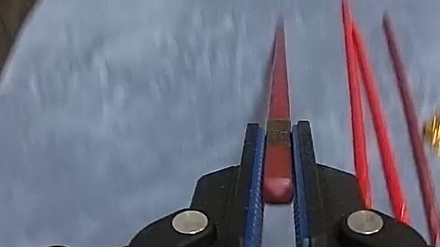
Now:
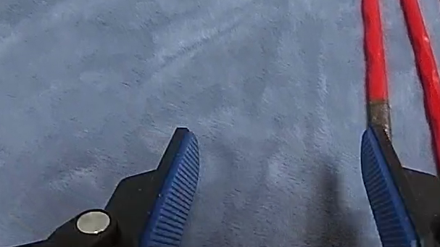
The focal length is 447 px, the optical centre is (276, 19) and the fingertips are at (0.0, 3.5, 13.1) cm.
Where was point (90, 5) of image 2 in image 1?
[151, 201]
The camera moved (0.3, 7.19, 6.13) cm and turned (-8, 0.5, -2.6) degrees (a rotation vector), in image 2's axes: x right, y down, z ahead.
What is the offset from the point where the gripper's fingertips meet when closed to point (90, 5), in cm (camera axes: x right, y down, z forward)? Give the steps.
In image 1: (151, 201)
Lens distortion: too large to triangulate
Depth by eye ≈ 18.1 cm
Right of the camera ≈ -8.1 cm
Down from the camera ≈ -0.6 cm
From the fingertips = (right, down, depth) − fingertips = (-8.1, -0.6, 18.1) − (0.0, 3.5, 13.1) = (-8.1, -4.1, 5.0) cm
Is that point where the fingertips would close? no
